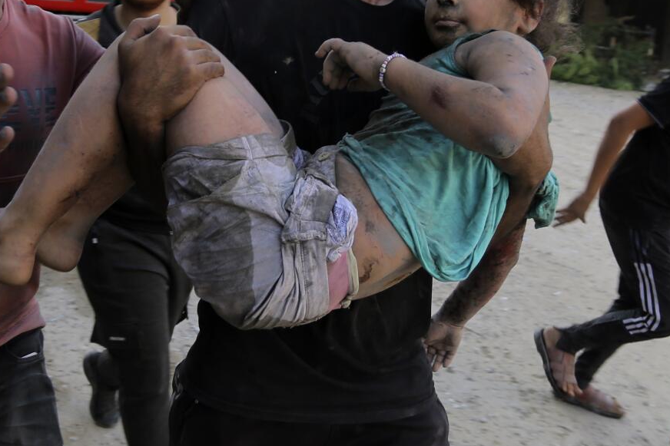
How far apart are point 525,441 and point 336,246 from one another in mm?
2440

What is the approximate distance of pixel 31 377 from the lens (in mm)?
2183

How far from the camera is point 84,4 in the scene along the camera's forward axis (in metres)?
6.51

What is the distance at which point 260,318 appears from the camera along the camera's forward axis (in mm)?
1639

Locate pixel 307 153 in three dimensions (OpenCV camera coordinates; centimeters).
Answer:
(-6, -15, 198)

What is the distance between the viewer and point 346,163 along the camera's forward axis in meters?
1.85

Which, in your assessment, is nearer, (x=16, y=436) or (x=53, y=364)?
(x=16, y=436)

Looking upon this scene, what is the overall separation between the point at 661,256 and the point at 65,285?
3.20 meters

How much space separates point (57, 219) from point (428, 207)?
732 mm

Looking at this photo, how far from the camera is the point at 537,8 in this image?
2.13m

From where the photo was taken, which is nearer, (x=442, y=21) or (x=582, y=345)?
(x=442, y=21)

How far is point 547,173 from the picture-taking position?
6.63 feet

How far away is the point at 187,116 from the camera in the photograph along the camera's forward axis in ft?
5.50

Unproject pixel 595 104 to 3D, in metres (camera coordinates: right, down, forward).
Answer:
(3.90, -1.78, 13.76)

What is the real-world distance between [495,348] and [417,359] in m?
2.71

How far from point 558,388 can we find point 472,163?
2.51m

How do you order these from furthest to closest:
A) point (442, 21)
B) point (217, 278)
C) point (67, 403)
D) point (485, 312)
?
point (485, 312) > point (67, 403) > point (442, 21) > point (217, 278)

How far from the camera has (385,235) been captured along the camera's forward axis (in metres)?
1.77

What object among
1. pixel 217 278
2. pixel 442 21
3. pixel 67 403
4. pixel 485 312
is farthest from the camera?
pixel 485 312

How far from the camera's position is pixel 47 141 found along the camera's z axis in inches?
70.1

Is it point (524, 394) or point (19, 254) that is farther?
point (524, 394)

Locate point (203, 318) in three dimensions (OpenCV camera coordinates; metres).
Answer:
(-0.30, 0.22, 2.13)

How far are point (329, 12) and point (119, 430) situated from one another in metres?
2.32
